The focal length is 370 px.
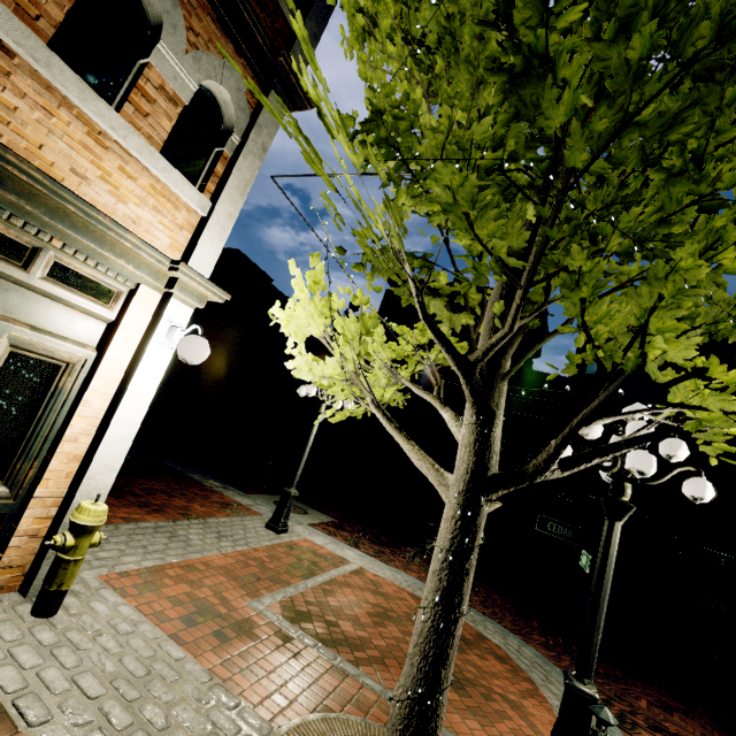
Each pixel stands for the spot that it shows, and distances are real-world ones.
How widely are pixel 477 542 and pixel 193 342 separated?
3.10 meters

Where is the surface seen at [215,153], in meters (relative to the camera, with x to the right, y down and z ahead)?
(-1.77, -2.50, 4.28)

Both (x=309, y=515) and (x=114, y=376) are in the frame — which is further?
(x=309, y=515)

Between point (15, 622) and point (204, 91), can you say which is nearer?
point (15, 622)

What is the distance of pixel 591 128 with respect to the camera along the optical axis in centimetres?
127

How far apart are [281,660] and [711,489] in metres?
4.59

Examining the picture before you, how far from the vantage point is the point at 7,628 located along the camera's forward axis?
294cm

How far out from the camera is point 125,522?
5.66 metres

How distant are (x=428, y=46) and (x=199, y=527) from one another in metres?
7.49

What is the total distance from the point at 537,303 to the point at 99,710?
162 inches

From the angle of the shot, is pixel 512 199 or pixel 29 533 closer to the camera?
pixel 512 199

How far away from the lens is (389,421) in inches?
127

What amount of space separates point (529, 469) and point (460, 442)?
548 millimetres

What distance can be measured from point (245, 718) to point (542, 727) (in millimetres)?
3650

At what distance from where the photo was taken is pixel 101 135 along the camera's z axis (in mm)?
3186

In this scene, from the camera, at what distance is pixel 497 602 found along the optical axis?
8750 millimetres

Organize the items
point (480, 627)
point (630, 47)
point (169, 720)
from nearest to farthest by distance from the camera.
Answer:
point (630, 47), point (169, 720), point (480, 627)

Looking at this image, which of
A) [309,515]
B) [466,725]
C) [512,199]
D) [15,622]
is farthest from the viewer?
[309,515]

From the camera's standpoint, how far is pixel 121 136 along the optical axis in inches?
128

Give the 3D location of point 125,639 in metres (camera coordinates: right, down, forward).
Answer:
(-2.14, 2.41, 3.26)

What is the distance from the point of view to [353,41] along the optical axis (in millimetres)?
3262

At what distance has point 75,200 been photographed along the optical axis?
2.96m

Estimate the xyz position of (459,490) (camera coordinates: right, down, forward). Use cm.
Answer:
(67, 90, 270)
